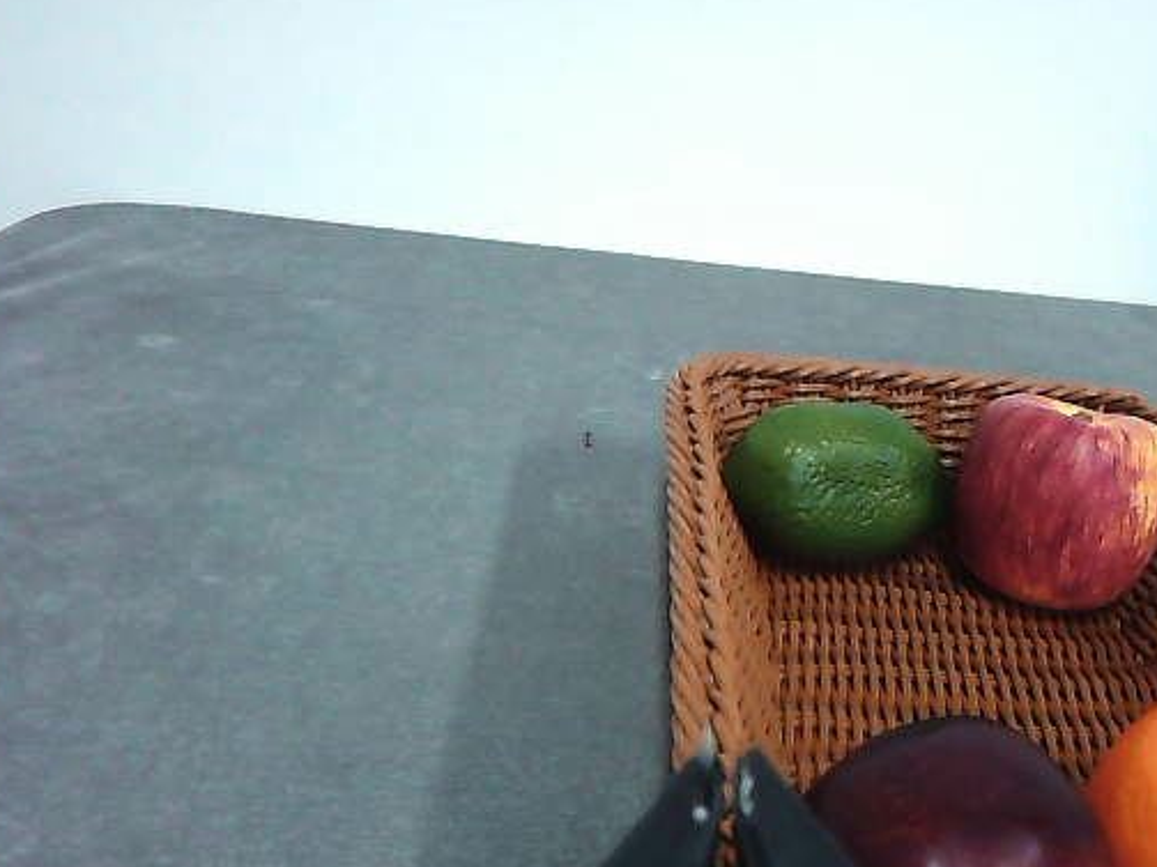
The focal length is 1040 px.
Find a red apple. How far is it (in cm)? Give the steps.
Location: (1066, 488)
Edges: (1040, 603), (1083, 410)
Span in the image = √((1083 − 1040)² + (603 − 410)²) = 198 px
Actual span ≈ 6.6 cm
Depth = focal length × actual span ÷ span in the image = 1040 × 6.6 ÷ 198 = 34.7 cm
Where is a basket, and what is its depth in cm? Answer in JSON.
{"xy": [794, 663], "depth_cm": 32.6}
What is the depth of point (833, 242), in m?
0.720
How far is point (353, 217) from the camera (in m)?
0.688
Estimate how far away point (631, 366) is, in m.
0.545
